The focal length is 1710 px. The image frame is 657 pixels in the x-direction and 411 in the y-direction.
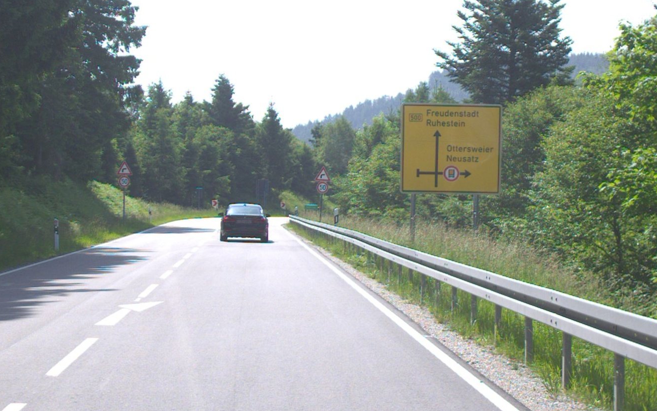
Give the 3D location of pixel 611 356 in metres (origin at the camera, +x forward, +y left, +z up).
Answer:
(14.61, -2.41, -1.28)

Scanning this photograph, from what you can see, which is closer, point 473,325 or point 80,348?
point 80,348

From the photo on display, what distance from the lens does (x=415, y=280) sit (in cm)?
3002

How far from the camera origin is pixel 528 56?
72.0m

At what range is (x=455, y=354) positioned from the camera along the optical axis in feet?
55.4

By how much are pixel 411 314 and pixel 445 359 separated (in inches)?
249

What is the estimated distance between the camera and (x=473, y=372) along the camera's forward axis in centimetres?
1518

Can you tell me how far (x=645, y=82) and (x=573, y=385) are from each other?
15962 mm

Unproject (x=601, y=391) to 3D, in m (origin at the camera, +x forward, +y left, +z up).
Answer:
(13.35, -2.12, -1.44)

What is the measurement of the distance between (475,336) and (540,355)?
127 inches

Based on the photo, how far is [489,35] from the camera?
74245 mm

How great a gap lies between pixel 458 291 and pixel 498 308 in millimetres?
1703

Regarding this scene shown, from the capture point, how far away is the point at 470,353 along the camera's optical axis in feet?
56.5

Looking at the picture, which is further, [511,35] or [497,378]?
[511,35]

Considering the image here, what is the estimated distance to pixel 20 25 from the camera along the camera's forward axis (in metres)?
46.6

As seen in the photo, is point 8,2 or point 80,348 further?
point 8,2

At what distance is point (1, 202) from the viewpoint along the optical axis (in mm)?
54989

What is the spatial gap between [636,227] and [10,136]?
21.6m

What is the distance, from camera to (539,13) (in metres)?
73.1

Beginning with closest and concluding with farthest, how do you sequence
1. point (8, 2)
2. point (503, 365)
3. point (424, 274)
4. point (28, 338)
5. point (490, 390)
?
point (490, 390) → point (503, 365) → point (28, 338) → point (424, 274) → point (8, 2)

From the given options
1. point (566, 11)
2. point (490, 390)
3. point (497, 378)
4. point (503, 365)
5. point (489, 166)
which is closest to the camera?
point (490, 390)

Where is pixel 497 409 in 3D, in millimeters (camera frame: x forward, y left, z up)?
(12627, -1251, -1493)

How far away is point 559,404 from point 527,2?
6171 centimetres
